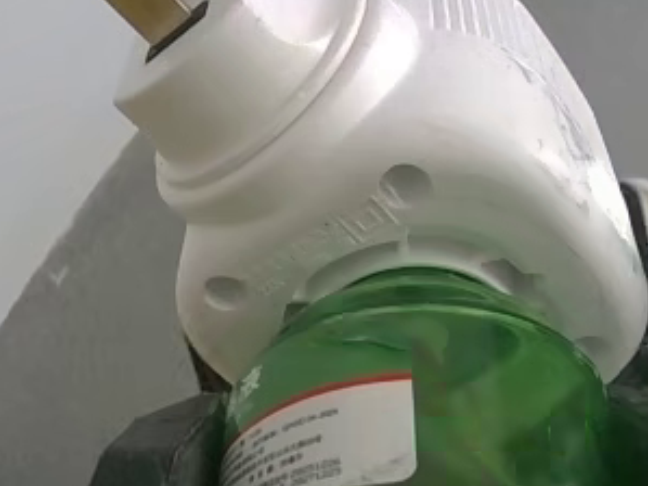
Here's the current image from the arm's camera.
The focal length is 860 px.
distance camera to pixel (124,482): 7.5cm
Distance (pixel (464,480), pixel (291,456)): 1.6cm
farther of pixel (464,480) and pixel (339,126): pixel (339,126)
